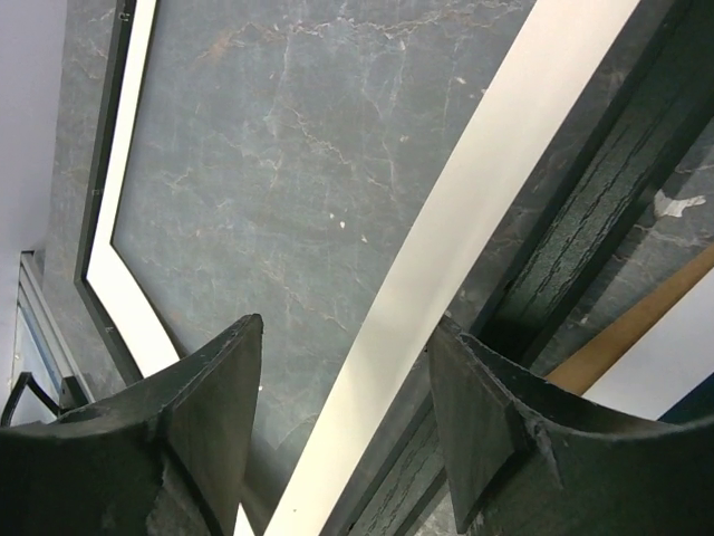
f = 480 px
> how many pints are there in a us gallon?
there are 8 us pints in one us gallon.
> The mat strip near (x=459, y=246) — depth? Measure in cm. Answer in JSON.
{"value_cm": 15.2}
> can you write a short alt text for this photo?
A dark two-fingered gripper hovers over a grey marbled surface with pale strips and dark edging.
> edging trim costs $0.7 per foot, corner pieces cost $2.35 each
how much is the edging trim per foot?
$0.7 per foot
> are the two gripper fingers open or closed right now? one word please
open
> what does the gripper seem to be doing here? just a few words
reaching toward a pale strip
